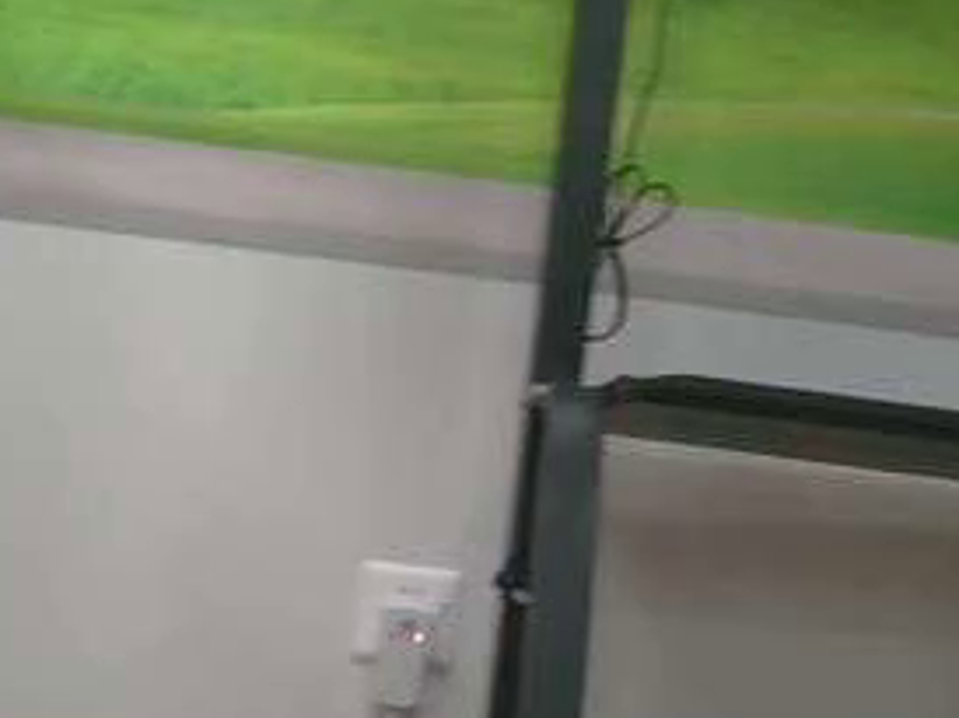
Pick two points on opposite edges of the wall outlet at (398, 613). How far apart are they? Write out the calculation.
True span ≈ 8.5 cm
Edges: (354, 609), (451, 619)
Span in the image = sqrt((451 - 354)^2 + (619 - 609)^2) = 98 px
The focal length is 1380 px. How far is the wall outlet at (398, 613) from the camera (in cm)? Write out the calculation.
Depth = focal length * true span / span in the image = 1380 * 8.5 / 98 = 119.7 cm
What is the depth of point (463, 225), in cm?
119.1
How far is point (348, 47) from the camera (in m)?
1.180
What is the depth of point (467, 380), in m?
1.196
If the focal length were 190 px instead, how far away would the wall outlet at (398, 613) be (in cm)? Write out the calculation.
Depth = focal length * true span / span in the image = 190 * 8.5 / 98 = 16.5 cm
